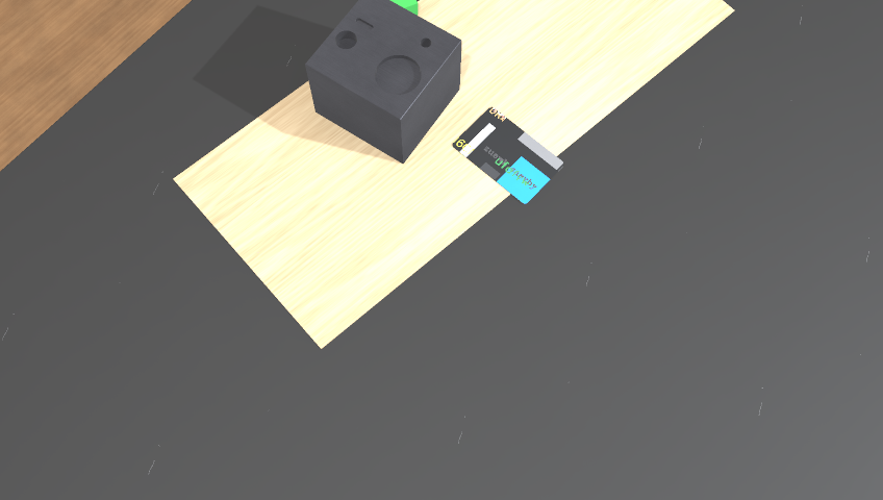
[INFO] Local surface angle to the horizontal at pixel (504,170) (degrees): 0
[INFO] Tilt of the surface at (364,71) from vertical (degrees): 90
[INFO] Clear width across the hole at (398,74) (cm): 3.8
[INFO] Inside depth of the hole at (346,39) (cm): 1.1
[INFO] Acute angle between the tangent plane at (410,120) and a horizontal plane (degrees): 90
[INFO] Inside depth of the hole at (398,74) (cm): 0.5
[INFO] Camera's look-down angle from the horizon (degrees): 68
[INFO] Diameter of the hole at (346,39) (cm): 1.8
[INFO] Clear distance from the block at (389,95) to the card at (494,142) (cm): 2.5
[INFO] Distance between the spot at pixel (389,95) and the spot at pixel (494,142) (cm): 11.7
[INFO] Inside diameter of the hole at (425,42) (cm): 0.9
